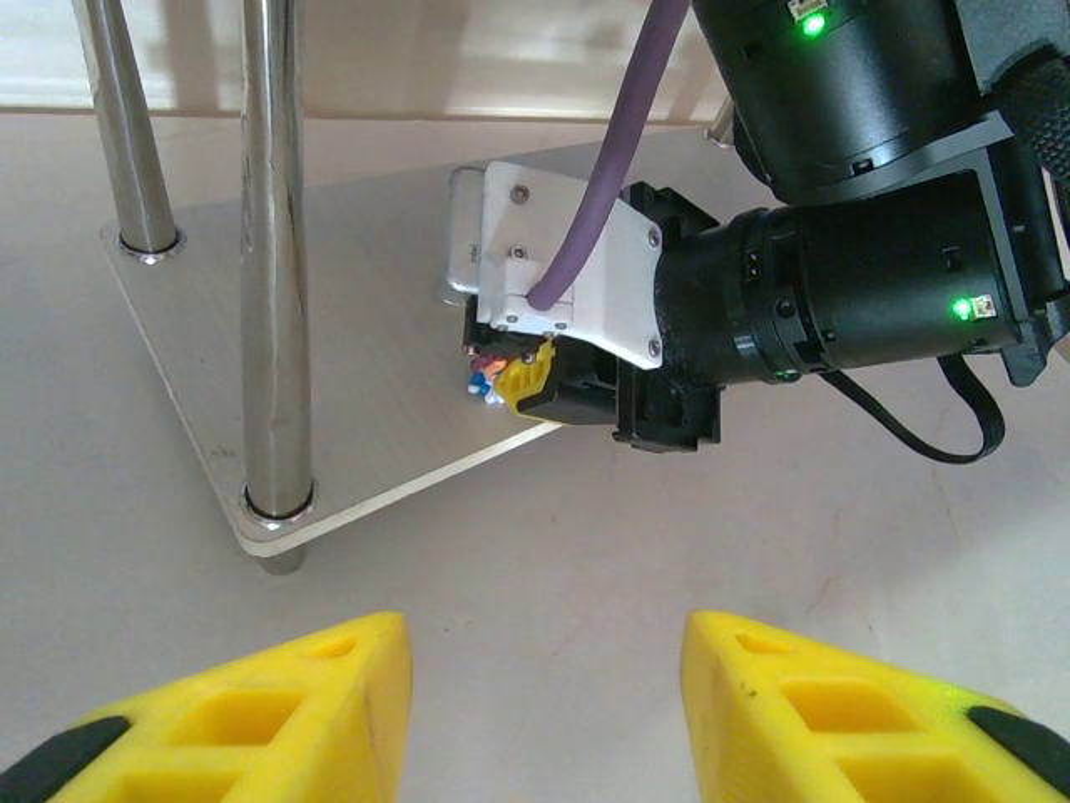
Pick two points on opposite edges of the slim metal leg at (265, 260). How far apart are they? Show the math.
Physical span ≈ 1.5 cm
Edge pixels: (243, 261), (305, 260)
Span in the image = √((305 - 243)² + (261 - 260)²) = 62 px
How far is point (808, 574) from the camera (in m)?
0.414
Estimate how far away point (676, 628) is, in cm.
36.6
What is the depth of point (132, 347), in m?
0.366
